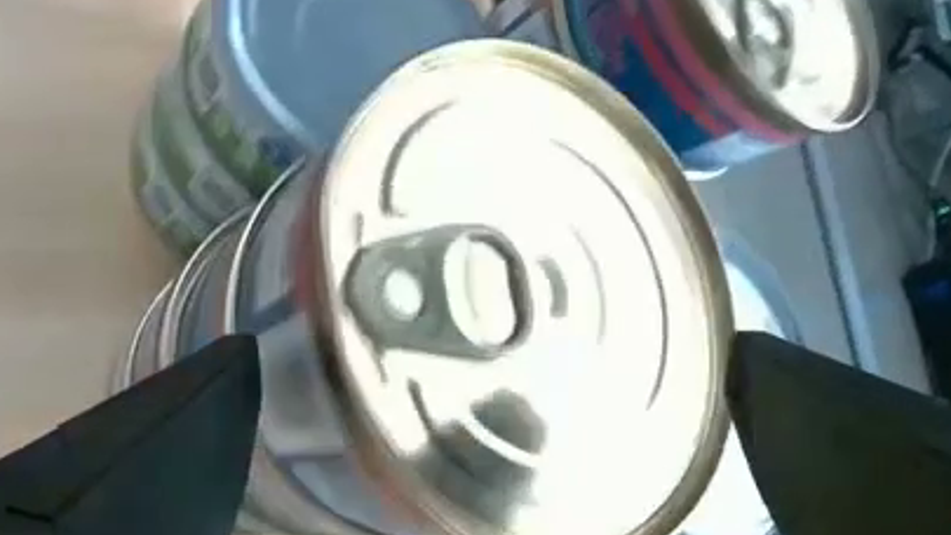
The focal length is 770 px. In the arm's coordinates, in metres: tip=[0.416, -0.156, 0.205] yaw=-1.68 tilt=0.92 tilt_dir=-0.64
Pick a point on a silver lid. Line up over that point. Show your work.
Silver lid: pixel (524, 280)
Spot straight below the gripper: (491, 371)
Error right in the picture ~ 0.005 m
Error up in the picture ~ 0.015 m
Picture right, in the arm's axes = (cos(yaw), sin(yaw)) = (cos(-1.68), sin(-1.68)) = (-0.109, -0.994)
Picture up, in the arm's axes = (-sin(yaw), cos(yaw)) = (0.994, -0.109)
Move = error right * picture right + error up * picture up = 0.005 * (-0.109, -0.994) + 0.015 * (0.994, -0.109) = (0.014, -0.007) m
Goal = tip + move = (0.416, -0.156) + (0.014, -0.007) = (0.430, -0.163) m
Length of the move = sqrt(0.014**2 + (-0.007)**2) = 0.016 m
Lined up to begin with (within 0.02 m)? 0.016 < 0.02, so yes
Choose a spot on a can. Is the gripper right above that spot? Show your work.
Can: pixel (717, 12)
Spot straight below the gripper: (491, 371)
Error right in the picture ~ 0.070 m
Error up in the picture ~ 0.095 m
Picture right, in the arm's axes = (cos(yaw), sin(yaw)) = (cos(-1.68), sin(-1.68)) = (-0.109, -0.994)
Picture up, in the arm's axes = (-sin(yaw), cos(yaw)) = (0.994, -0.109)
Move = error right * picture right + error up * picture up = 0.070 * (-0.109, -0.994) + 0.095 * (0.994, -0.109) = (0.087, -0.080) m
Goal = tip + move = (0.416, -0.156) + (0.087, -0.080) = (0.503, -0.236) m
Length of the move = sqrt(0.087**2 + (-0.080)**2) = 0.118 m
Lined up (within 0.02 m)? 0.118 >= 0.02, so no
